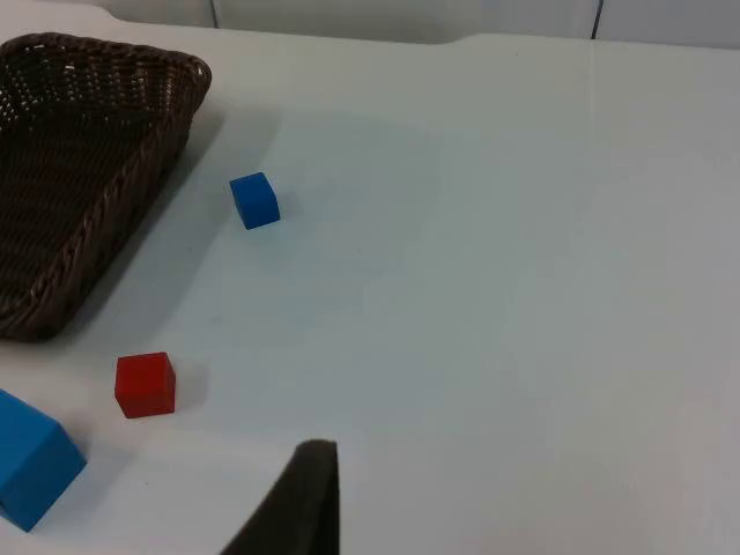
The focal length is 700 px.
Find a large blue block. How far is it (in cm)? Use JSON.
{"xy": [34, 460], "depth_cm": 37.8}
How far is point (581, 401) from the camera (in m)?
0.442
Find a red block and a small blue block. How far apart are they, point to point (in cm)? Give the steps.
Red block: at (147, 384), depth ≈ 42.5 cm
Small blue block: at (254, 200), depth ≈ 53.2 cm
Gap in the image plane ≈ 13.4 cm
Depth gap = 53.2 − 42.5 = 10.7 cm
Total distance = √(gap in the image plane² + depth gap²) = √(13.4² + 10.7²) = 17.1 cm
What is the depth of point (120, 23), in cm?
75.7
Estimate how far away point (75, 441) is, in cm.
43.3
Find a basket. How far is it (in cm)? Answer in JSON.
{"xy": [105, 197], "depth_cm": 48.9}
